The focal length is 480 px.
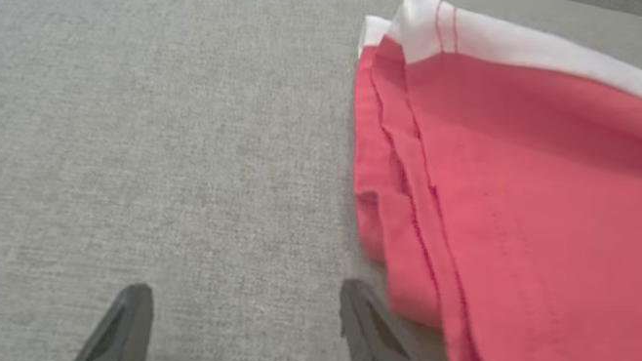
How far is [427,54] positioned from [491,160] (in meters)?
0.04

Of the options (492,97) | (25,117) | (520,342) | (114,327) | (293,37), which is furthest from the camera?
(293,37)

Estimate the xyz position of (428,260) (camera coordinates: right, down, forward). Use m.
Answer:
(0.026, 0.020, 0.121)

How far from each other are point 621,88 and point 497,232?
0.07 metres

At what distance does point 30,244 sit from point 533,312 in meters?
0.12

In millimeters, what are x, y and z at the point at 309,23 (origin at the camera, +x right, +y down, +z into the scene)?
(-6, -68, 225)

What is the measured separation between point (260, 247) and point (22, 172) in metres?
0.07

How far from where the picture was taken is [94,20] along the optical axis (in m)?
0.20

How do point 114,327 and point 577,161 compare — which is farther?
point 577,161

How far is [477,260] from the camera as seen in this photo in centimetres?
12.2

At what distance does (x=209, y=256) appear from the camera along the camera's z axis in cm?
12.1

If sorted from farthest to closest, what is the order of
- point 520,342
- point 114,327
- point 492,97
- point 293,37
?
1. point 293,37
2. point 492,97
3. point 520,342
4. point 114,327

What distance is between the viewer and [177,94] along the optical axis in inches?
6.58

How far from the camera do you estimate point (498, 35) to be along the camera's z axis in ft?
0.53

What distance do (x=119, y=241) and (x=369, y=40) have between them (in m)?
0.13

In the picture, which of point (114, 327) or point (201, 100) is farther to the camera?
point (201, 100)

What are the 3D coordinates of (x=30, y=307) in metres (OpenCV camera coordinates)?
(-0.068, 0.029, 0.100)

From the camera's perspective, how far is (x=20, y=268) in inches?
4.18

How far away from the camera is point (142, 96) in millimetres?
163

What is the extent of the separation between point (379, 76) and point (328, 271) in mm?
84

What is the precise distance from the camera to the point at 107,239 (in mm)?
118

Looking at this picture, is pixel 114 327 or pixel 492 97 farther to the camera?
pixel 492 97

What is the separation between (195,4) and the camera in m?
0.22
